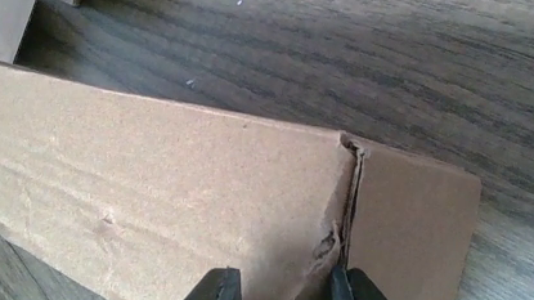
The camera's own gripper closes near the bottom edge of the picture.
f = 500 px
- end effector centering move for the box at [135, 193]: left: 3.7 centimeters; up: 0.3 centimeters
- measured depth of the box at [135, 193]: 12.2 centimeters
